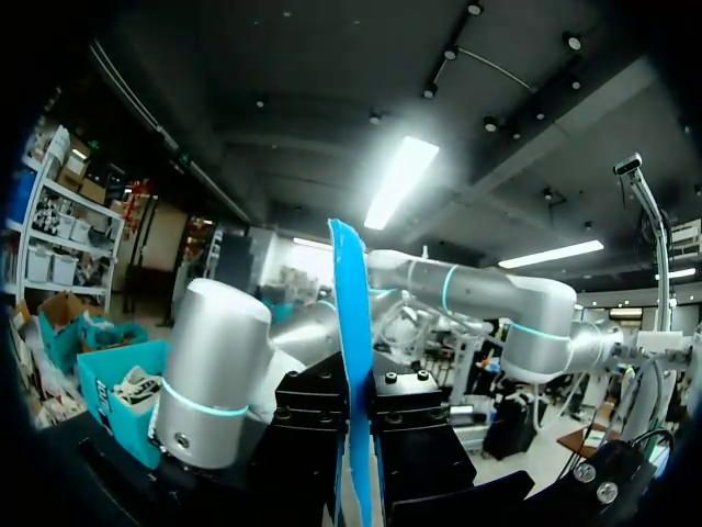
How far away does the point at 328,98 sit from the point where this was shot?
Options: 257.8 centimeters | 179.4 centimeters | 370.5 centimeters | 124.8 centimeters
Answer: 179.4 centimeters
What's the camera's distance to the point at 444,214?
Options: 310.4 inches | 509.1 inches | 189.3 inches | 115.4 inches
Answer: 115.4 inches
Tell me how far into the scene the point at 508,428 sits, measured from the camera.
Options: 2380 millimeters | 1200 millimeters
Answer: 1200 millimeters
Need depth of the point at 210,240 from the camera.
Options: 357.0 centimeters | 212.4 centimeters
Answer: 357.0 centimeters
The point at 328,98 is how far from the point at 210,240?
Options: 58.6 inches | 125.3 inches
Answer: 125.3 inches
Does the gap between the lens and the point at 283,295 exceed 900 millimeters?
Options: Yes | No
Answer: Yes
